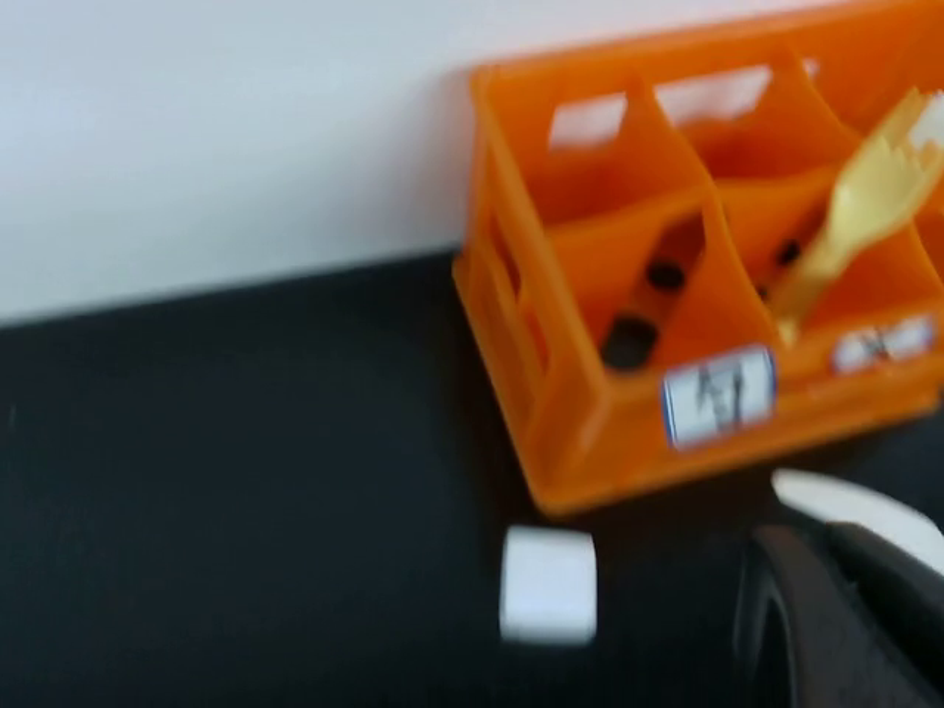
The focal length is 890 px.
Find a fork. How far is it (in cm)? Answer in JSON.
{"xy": [890, 177], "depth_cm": 37.9}
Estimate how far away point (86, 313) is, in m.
0.443
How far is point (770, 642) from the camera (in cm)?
9.9
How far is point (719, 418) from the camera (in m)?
0.295
